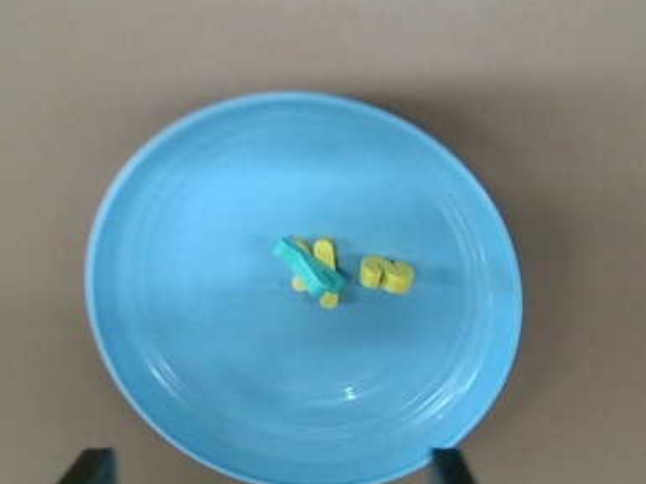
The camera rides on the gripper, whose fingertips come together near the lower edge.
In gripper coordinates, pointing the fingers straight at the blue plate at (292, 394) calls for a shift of 1 mm to the left and 36 mm down.
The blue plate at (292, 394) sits 162 mm from the gripper's fingertips.
